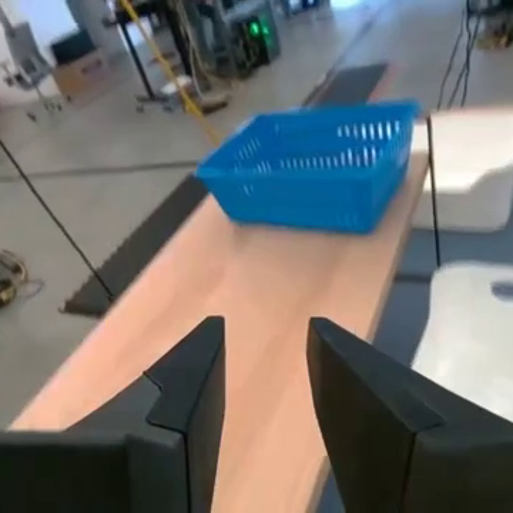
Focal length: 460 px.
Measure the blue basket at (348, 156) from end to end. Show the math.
True size ≈ 16.6 cm
Edges: (198, 167), (405, 167)
Apparent size = 405 - 198 = 207 px
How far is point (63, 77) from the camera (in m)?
5.40
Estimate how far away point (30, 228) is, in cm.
317.6
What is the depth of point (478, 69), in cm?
293.2
